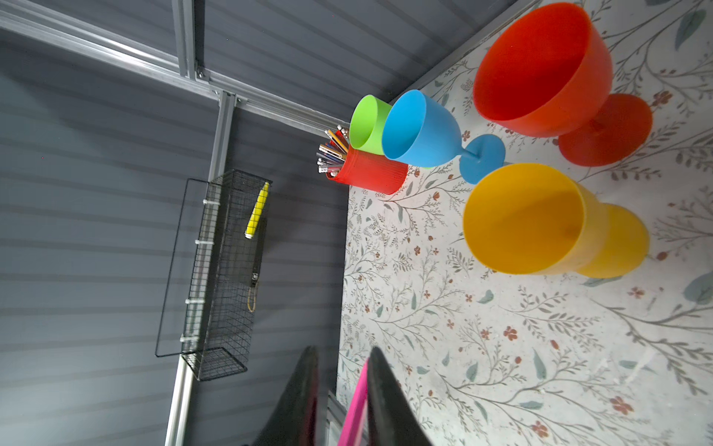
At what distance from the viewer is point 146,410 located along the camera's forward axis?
518 mm

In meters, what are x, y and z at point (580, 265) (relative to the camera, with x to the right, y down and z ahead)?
(0.176, 0.033, 0.185)

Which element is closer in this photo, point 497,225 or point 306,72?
point 497,225

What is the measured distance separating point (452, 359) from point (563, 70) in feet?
1.245

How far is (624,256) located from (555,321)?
94mm

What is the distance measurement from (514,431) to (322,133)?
0.744 meters

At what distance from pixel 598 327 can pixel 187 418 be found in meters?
0.737

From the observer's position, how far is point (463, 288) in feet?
1.304

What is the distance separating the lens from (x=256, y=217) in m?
0.515

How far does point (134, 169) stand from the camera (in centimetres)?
54.9

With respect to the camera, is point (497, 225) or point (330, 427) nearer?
point (497, 225)

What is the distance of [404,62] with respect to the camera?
0.547 metres

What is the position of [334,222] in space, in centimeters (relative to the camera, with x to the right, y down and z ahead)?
(-3.0, 1.6, 78.0)

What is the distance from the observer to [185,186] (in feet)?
1.878

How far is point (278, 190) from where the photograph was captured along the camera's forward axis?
2.311 feet

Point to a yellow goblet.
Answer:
(533, 219)

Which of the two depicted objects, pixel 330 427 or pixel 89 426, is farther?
pixel 330 427

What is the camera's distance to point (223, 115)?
0.633m
